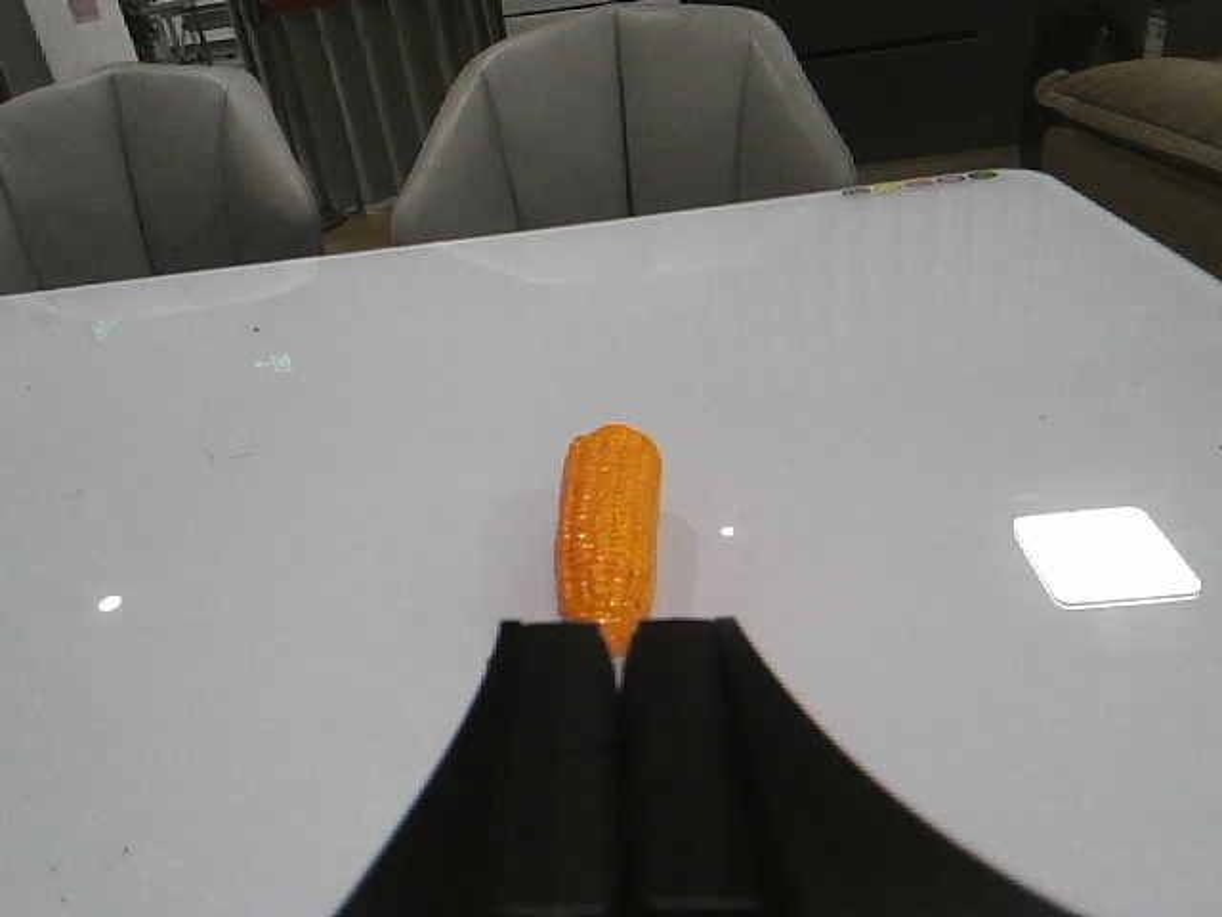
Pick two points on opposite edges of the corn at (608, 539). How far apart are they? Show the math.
Real span ≈ 4.0 cm
Edge pixels: (558, 536), (655, 543)
Span in the image = √((655 - 558)² + (543 - 536)²) = 97 px
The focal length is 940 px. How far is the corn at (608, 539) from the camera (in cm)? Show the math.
Depth = focal length · real span / span in the image = 940 · 4.0 / 97 = 38.8 cm
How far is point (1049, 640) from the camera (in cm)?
34.7
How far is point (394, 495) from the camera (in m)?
0.494
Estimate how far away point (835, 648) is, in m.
0.357
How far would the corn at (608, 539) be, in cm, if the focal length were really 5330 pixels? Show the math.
Depth = focal length · real span / span in the image = 5330 · 4.0 / 97 = 219.8 cm
